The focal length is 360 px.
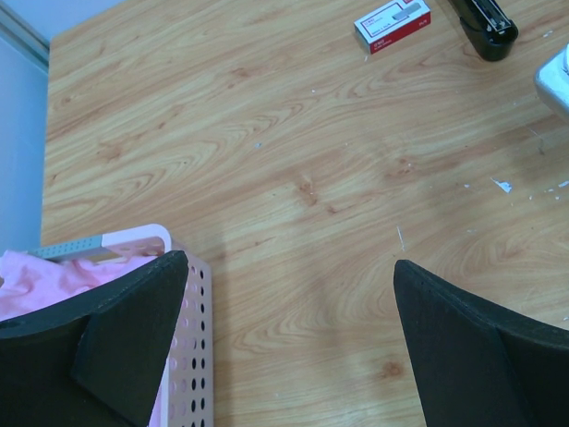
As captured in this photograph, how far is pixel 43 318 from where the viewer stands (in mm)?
80

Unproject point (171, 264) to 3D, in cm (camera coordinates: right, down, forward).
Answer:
(-4.2, 1.9, 13.3)

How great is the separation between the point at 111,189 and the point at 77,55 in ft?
0.862

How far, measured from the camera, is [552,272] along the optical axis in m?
0.260

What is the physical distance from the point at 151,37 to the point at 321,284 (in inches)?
16.69

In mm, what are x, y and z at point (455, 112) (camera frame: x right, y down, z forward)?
(158, -93, 328)

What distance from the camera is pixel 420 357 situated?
0.116m

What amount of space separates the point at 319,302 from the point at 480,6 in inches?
12.04

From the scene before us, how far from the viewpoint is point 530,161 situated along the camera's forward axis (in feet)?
0.961

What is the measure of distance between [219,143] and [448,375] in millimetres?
348

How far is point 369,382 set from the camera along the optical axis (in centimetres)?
27.2

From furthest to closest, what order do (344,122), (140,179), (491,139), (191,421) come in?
(140,179) > (344,122) > (491,139) > (191,421)

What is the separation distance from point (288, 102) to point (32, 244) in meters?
0.371

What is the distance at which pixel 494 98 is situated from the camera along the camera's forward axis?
1.055ft

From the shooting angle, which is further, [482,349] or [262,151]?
[262,151]

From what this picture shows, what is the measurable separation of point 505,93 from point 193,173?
0.315 m

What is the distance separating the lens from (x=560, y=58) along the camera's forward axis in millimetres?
164

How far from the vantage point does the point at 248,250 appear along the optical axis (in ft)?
1.126

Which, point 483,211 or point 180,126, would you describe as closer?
point 483,211

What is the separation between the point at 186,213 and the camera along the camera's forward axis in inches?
15.00

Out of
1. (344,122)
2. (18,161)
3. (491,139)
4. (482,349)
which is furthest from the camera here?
(18,161)

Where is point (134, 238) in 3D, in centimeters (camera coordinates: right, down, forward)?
(-11.8, 2.0, 28.3)
